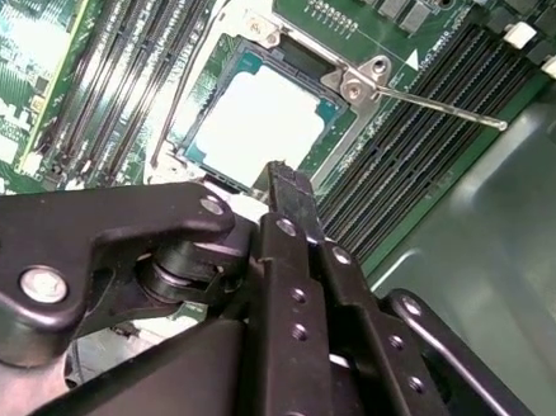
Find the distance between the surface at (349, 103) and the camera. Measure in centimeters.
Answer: Approximately 21.1 cm
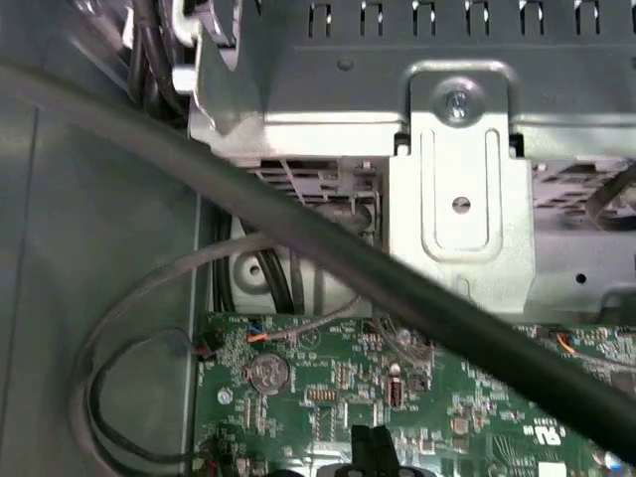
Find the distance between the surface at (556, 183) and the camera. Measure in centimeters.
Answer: Approximately 15.6 cm
